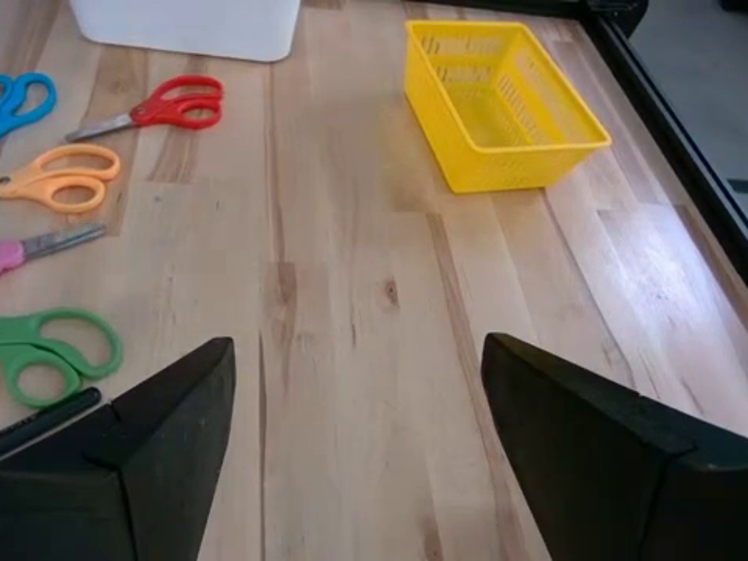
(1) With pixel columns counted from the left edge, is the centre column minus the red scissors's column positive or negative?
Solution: positive
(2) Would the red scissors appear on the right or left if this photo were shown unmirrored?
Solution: left
